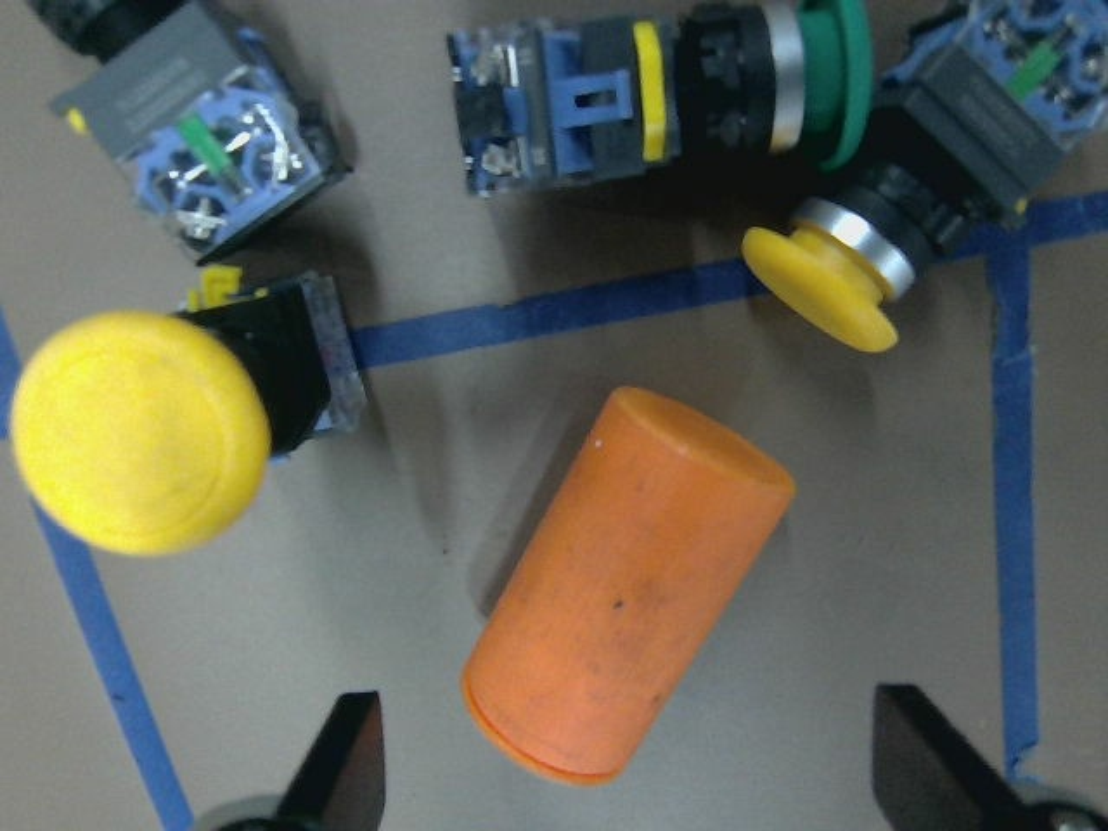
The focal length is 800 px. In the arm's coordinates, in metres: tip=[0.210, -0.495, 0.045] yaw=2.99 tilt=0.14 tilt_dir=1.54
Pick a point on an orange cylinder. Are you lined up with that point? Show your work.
Orange cylinder: pixel (625, 587)
Where the gripper would land: (616, 675)
Gap right in the picture ≈ 0.002 m
Gap up in the picture ≈ 0.021 m
Picture right, in the arm's axes = (cos(yaw), sin(yaw)) = (cos(2.99), sin(2.99)) = (-0.989, 0.151)
Picture up, in the arm's axes = (-sin(yaw), cos(yaw)) = (-0.151, -0.989)
Move = gap right · picture right + gap up · picture up = 0.002 · (-0.989, 0.151) + 0.021 · (-0.151, -0.989) = (-0.005, -0.020) m
New position = tip + move = (0.210, -0.495) + (-0.005, -0.020) = (0.205, -0.515) m
Distance to move = √((-0.005)² + (-0.020)²) = 0.021 m
Lined up (within 0.02 m)? 0.021 ≥ 0.02, so no
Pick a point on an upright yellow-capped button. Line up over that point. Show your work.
Upright yellow-capped button: pixel (141, 431)
Where the gripper would land: (616, 675)
Gap right in the picture ≈ -0.072 m
Gap up in the picture ≈ 0.066 m
Picture right, in the arm's axes = (cos(yaw), sin(yaw)) = (cos(2.99), sin(2.99)) = (-0.989, 0.151)
Picture up, in the arm's axes = (-sin(yaw), cos(yaw)) = (-0.151, -0.989)
Move = gap right · picture right + gap up · picture up = -0.072 · (-0.989, 0.151) + 0.066 · (-0.151, -0.989) = (0.061, -0.076) m
New position = tip + move = (0.210, -0.495) + (0.061, -0.076) = (0.271, -0.571) m
Distance to move = √(0.061² + (-0.076)²) = 0.097 m
Lined up before moving (within 0.02 m)? 0.097 ≥ 0.02, so no
